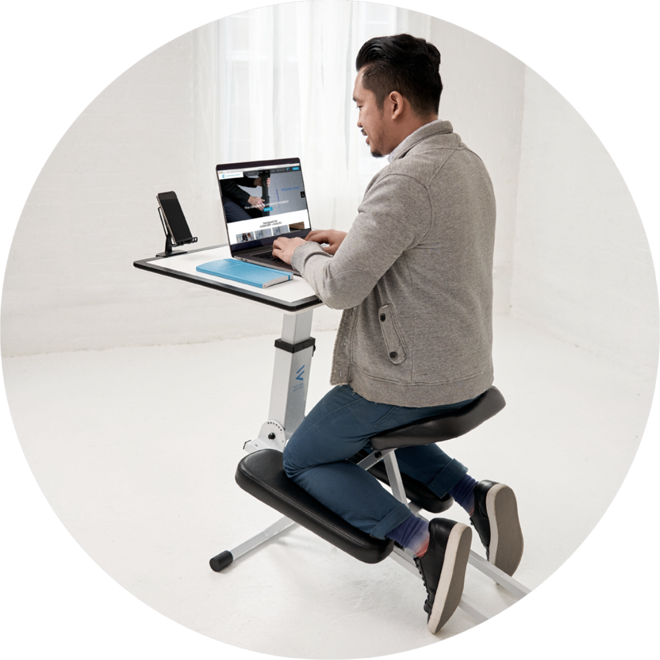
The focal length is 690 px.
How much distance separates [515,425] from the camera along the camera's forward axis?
113 inches

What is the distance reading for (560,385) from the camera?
129 inches

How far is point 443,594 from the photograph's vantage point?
1.65 metres

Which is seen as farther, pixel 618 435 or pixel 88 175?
pixel 88 175

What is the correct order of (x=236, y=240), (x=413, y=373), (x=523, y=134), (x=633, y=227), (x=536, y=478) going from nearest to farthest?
(x=413, y=373) < (x=236, y=240) < (x=536, y=478) < (x=633, y=227) < (x=523, y=134)

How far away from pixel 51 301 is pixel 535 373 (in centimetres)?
246

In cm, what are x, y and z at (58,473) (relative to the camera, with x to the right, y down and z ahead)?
(-97, 51, 247)

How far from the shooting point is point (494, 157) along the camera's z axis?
4.07 metres

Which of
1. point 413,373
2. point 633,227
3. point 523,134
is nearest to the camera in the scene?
point 413,373

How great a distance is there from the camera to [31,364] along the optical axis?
3.44 metres

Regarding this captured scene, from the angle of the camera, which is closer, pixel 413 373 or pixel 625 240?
pixel 413 373

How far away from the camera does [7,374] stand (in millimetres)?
3289

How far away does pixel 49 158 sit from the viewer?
132 inches

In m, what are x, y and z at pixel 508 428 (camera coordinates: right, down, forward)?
(0.73, 0.40, 2.84)

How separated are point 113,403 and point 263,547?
4.16 feet

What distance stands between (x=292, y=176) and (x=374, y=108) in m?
0.53

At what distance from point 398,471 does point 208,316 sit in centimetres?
220

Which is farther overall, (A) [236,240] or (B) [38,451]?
(B) [38,451]

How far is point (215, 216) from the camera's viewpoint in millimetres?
3664

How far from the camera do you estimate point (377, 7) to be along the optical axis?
3561 millimetres

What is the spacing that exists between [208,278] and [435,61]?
765 mm

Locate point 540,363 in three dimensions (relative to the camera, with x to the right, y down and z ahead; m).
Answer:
(1.08, 0.17, 3.55)

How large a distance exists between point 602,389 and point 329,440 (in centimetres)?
202
